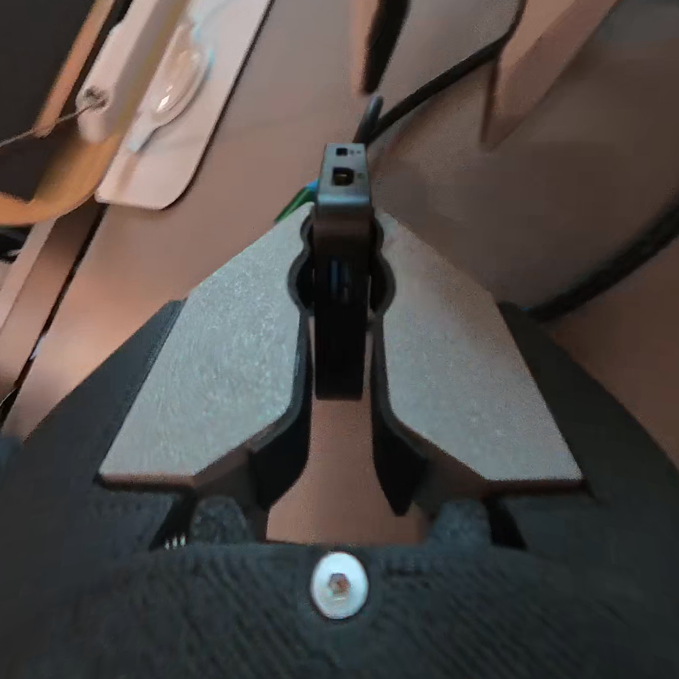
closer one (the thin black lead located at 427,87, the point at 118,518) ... The point at 118,518.
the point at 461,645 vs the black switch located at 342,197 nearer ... The point at 461,645.
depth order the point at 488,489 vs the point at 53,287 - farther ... The point at 53,287.
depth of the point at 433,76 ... 0.212 m.
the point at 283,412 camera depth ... 0.076 m.
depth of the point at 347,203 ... 0.106 m.
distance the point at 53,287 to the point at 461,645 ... 0.476 m.
